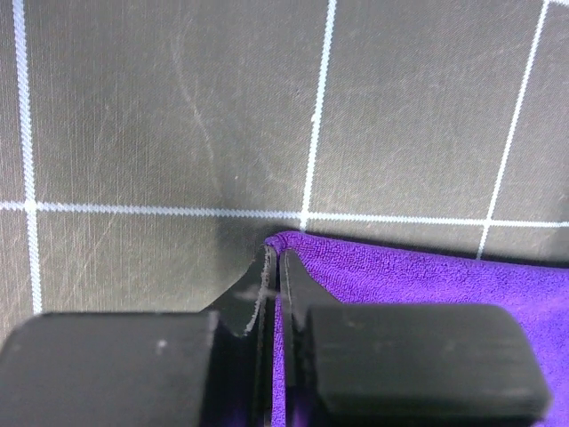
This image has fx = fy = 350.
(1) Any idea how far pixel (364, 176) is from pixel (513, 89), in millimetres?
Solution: 88 millimetres.
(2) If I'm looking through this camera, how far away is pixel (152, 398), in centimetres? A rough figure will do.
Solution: 3 centimetres.
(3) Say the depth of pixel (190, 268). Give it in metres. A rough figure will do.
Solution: 0.15 metres.
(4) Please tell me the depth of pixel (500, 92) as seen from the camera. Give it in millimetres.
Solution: 166 millimetres.
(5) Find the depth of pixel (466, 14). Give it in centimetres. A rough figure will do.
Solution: 15 centimetres.
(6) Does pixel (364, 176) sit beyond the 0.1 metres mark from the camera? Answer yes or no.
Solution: Yes.
